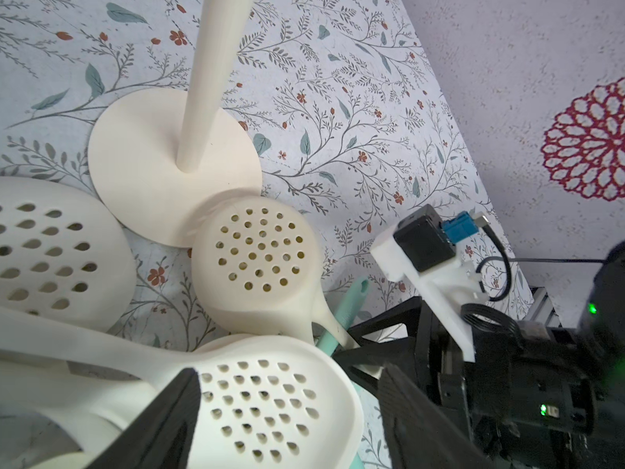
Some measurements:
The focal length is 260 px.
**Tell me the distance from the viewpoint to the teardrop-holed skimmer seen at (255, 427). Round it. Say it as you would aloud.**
Seven inches.

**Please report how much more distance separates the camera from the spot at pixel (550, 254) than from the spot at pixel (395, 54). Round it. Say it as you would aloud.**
Three inches.

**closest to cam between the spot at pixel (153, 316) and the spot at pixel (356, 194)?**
The spot at pixel (153, 316).

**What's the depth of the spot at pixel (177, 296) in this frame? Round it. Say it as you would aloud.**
Eight inches.

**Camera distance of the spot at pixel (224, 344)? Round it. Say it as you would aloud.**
Six inches.

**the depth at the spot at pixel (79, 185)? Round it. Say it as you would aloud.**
Seven inches.

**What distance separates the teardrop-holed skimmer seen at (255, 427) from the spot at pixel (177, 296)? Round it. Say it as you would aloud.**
Four inches.

